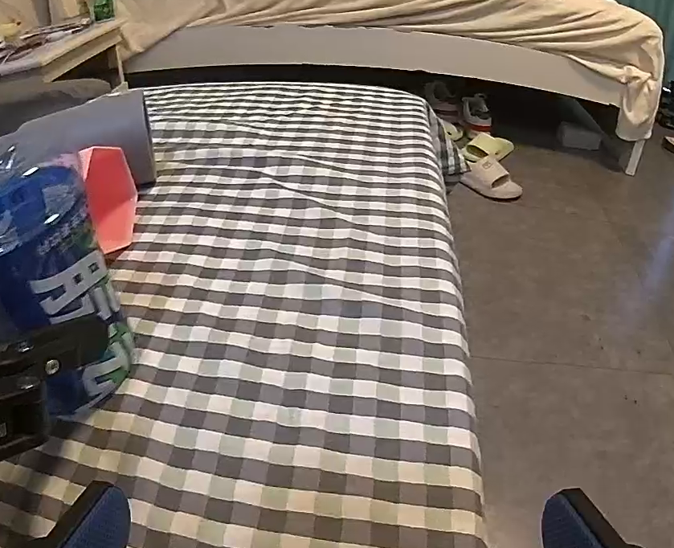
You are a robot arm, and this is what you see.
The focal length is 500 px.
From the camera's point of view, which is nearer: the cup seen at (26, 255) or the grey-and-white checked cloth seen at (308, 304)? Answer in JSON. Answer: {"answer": "cup"}
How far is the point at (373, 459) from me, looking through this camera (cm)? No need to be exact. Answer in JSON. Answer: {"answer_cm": 18}
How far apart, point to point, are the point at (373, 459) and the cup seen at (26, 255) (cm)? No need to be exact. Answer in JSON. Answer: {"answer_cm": 15}
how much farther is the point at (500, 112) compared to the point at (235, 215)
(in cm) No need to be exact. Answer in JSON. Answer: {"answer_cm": 157}
